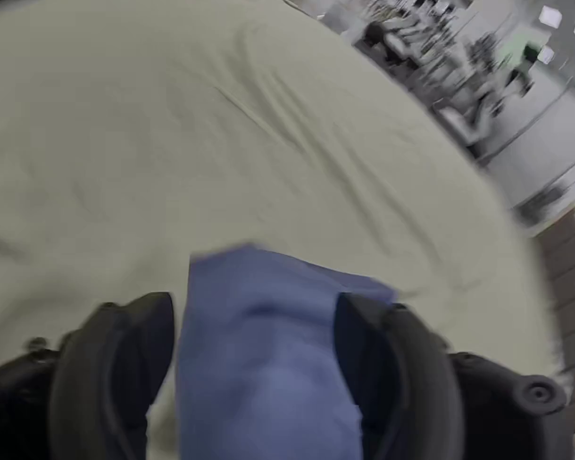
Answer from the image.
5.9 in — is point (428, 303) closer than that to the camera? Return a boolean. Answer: False
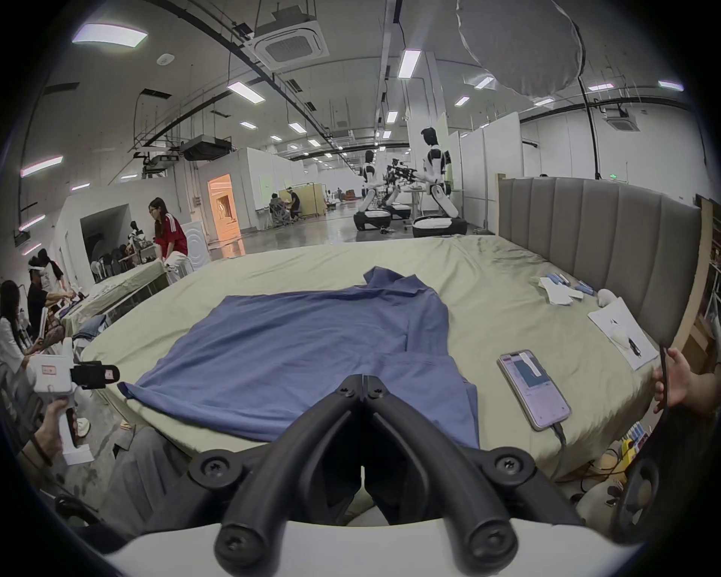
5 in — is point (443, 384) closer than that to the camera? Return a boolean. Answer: False
